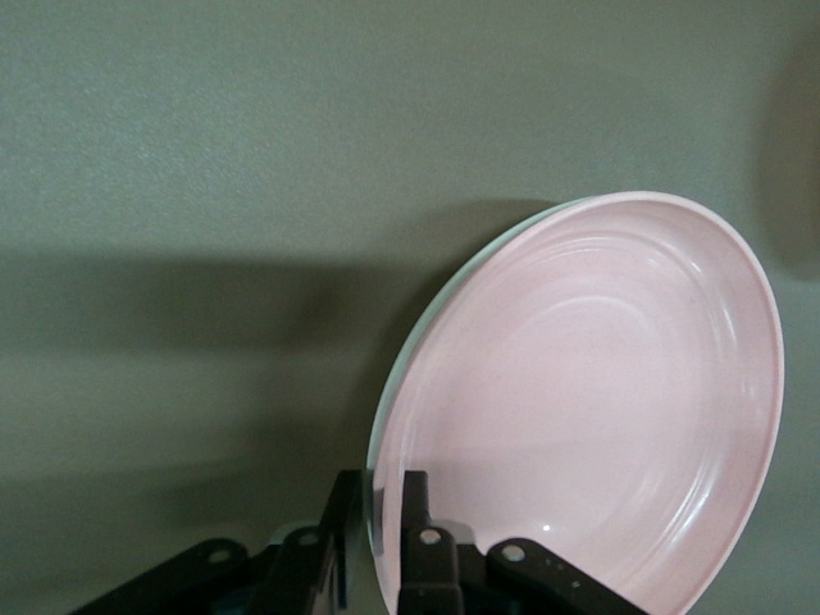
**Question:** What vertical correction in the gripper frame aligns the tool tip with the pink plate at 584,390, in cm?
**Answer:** up: 2.6

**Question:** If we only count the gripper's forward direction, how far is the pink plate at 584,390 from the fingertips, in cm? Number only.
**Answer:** 4.4

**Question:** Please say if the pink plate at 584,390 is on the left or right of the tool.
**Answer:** right

